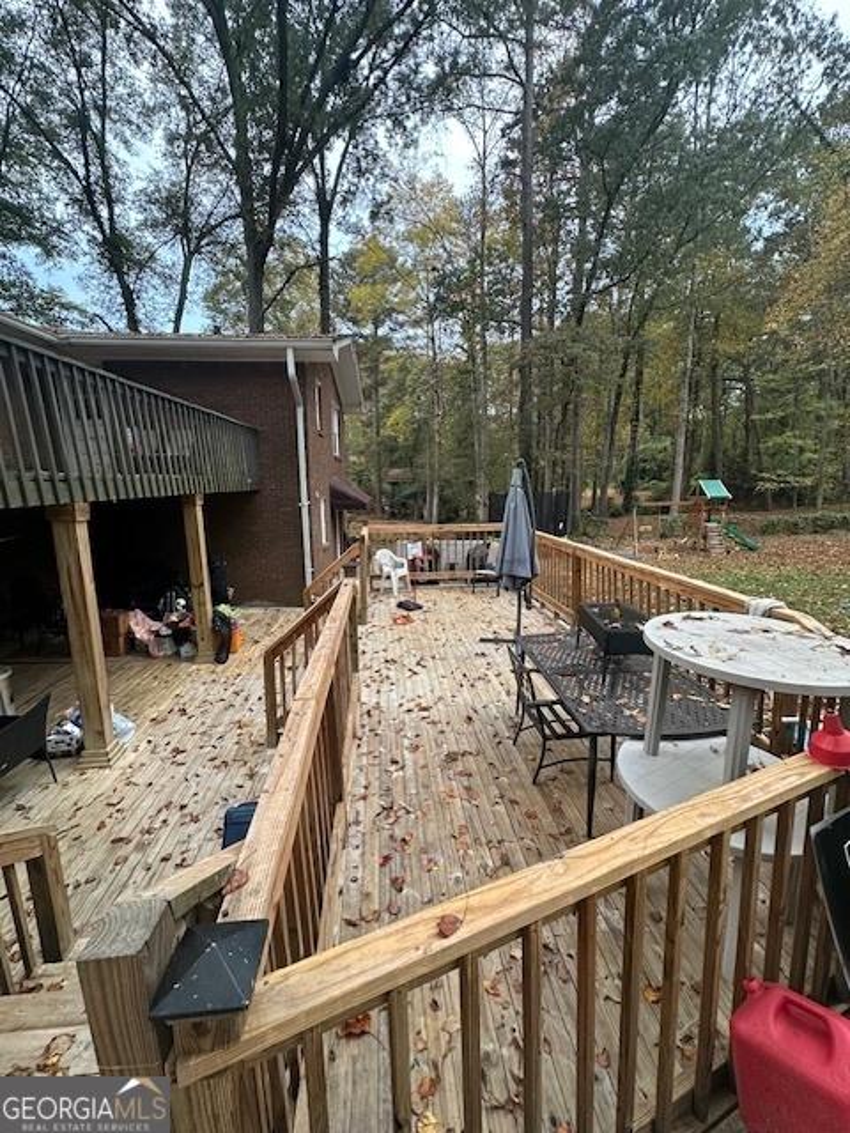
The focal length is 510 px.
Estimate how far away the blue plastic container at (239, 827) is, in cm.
274.4
